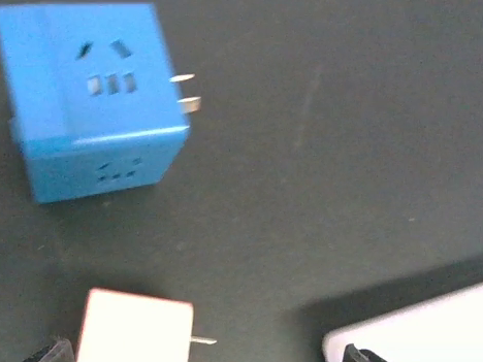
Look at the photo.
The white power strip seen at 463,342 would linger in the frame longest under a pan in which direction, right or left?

right

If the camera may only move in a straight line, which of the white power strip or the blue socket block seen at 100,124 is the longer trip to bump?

the white power strip

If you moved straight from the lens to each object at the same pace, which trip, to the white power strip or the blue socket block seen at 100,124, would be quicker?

the blue socket block

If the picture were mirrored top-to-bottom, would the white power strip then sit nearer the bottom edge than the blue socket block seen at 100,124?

no

